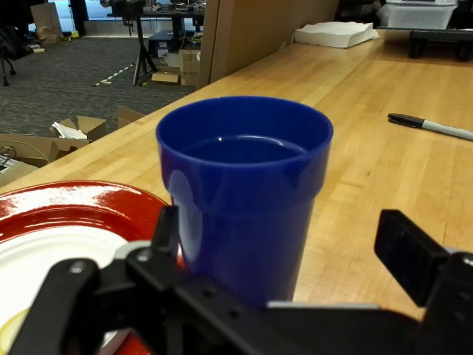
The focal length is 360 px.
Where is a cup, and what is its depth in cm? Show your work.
Location: (246, 223)
Opposite edges: (163, 182), (311, 209)
Span in pixels = sqrt((311 - 163)**2 + (209 - 182)**2) = 150 px
True span ~ 7.4 cm
Depth = focal length * true span / span in pixels = 360 * 7.4 / 150 = 17.8 cm
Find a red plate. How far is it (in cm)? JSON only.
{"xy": [137, 204], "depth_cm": 34.6}
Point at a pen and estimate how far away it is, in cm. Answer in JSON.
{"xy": [440, 129], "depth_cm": 52.4}
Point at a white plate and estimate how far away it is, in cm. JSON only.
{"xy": [19, 257], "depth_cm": 29.7}
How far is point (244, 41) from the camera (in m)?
0.88
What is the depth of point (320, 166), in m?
0.16
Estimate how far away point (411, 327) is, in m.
0.09
